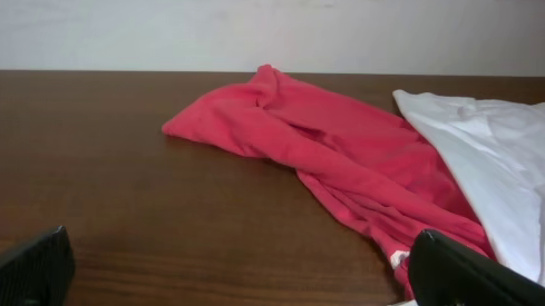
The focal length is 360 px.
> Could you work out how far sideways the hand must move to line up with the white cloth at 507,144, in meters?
0.306 to the right
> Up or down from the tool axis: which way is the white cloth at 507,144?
down
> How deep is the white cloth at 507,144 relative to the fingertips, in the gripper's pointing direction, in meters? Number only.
0.292
